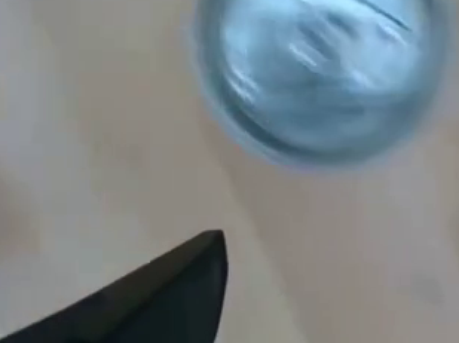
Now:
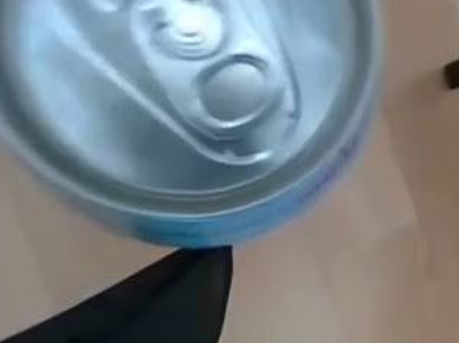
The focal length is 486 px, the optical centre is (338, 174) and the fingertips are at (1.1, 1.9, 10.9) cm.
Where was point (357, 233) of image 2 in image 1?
[446, 109]
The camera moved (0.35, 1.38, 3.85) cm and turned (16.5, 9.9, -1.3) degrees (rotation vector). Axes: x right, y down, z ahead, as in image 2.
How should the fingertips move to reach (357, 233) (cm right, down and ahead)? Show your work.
Same point in image 1: (446, 109)
Lens distortion: small
With the camera's turn undone = (446, 109) rotated by (-16.5, -9.9, 1.3) degrees = (360, 252)
Shift in y = 252 - 233 = 19 px
Pixels from centre = 252 - 174 = 78 px
Depth = (focal length * move down - pixels from centre * move ahead) / shift = (486 * 1.38 - 78 * 3.85) / 19 = (670.68 - 300.3) / 19 = 370.38 / 19 = 19.5 cm
Right of the camera = (x - centre x) * depth / focal length = (357 - 338) * 19.5 / 486 = 0.8 cm
Down from the camera = (y - centre y) * depth / focal length = (233 - 174) * 19.5 / 486 = 2.4 cm
From the fingertips = (right, down, depth) - fingertips = (0.8, 2.4, 19.5) - (1.1, 1.9, 10.9) = (-0.3, 0.5, 8.6) cm
Is that point where the fingertips would close? no
